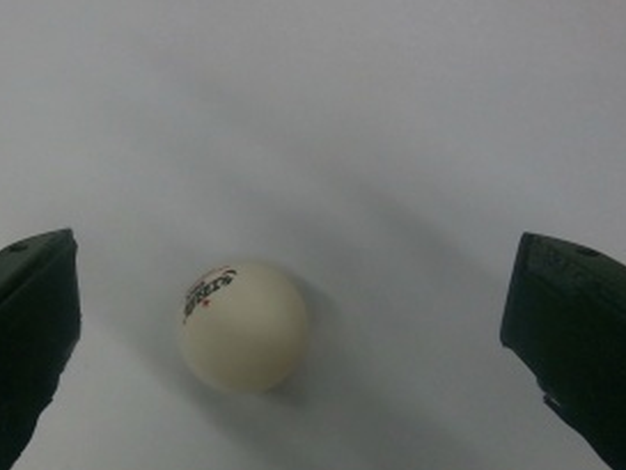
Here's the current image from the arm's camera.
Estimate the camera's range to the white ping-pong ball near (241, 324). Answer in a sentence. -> Measured from the camera, the white ping-pong ball near (241, 324) is 14 centimeters away.
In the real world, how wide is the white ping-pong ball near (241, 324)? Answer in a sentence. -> To fit around the white ping-pong ball near (241, 324), the fingers should spread 4 centimeters.
